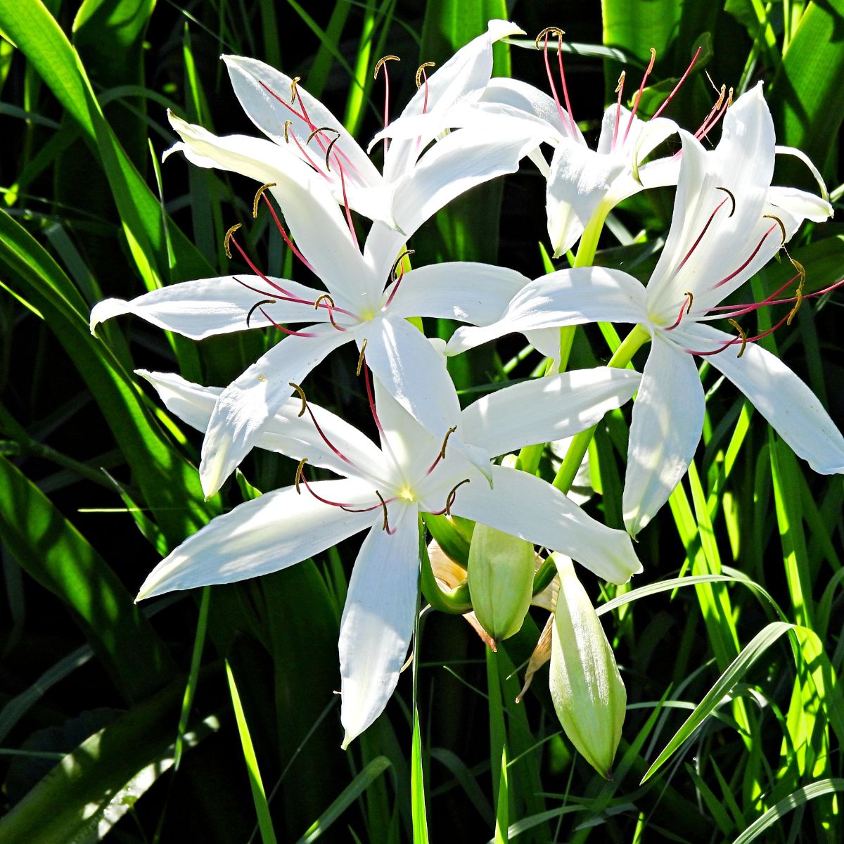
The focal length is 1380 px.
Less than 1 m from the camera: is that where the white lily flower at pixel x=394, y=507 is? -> Yes.
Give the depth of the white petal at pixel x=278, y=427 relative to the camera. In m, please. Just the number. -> 0.444
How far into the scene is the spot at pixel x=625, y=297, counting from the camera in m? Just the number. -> 0.416
